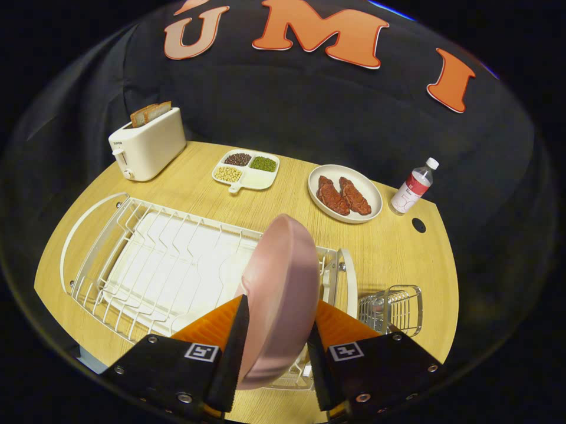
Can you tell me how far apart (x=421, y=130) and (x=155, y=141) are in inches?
27.40

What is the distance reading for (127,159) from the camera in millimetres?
319

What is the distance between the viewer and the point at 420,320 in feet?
0.571

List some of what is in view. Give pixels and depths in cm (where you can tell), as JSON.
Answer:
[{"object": "small bottle", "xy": [413, 186], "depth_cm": 38.7}, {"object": "pink plate", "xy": [281, 294]}, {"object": "small wire basket", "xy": [392, 309]}, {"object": "white toaster", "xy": [148, 146], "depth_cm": 33.6}, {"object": "white wire dish rack", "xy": [157, 265]}]

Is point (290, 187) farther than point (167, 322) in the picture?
Yes

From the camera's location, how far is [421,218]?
470 millimetres

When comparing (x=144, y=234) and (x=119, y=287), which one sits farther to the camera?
(x=144, y=234)

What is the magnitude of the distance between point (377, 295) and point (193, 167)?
0.523 metres

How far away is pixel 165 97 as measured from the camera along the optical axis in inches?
19.69

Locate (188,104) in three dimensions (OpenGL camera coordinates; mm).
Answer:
(-325, 442, -518)

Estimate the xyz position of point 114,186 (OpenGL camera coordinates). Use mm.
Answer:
(-448, 84, -363)

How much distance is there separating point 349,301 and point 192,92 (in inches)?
29.37

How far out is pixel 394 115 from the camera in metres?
0.395

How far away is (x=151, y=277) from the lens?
0.252 meters

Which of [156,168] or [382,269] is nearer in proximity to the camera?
[382,269]

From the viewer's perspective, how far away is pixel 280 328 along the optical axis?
77 millimetres

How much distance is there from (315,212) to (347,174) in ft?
0.624

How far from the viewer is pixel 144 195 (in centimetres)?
37.2
